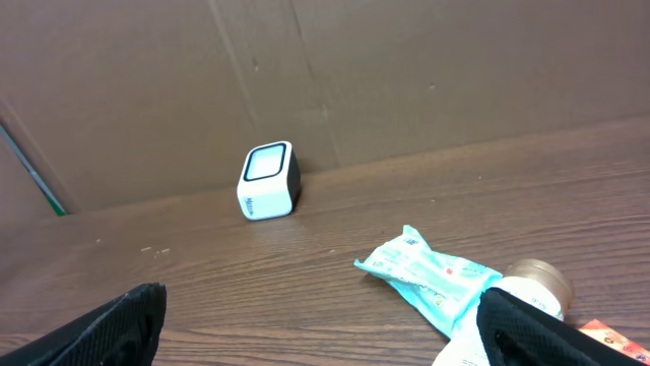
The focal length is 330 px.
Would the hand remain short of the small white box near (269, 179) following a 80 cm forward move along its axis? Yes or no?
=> no
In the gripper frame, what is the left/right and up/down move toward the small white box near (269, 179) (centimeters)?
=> The gripper should go 8.7 cm to the left and 14.6 cm down.
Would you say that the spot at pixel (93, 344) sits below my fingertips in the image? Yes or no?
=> Yes.
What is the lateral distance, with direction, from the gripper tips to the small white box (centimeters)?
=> About 8.7 cm to the left, I think.
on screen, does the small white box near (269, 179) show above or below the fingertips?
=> In the 2D image, the small white box near (269, 179) is above the fingertips.
